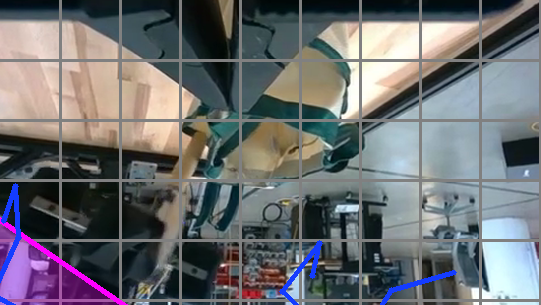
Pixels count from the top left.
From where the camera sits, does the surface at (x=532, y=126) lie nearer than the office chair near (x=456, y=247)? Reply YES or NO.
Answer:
YES.
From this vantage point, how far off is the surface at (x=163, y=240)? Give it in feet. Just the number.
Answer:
1.0
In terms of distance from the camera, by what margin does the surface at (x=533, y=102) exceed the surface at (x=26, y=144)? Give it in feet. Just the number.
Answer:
4.9
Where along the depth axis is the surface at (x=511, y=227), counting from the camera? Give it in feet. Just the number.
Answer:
14.2
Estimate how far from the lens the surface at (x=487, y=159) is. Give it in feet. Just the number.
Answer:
9.9
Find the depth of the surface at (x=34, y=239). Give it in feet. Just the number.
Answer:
1.0
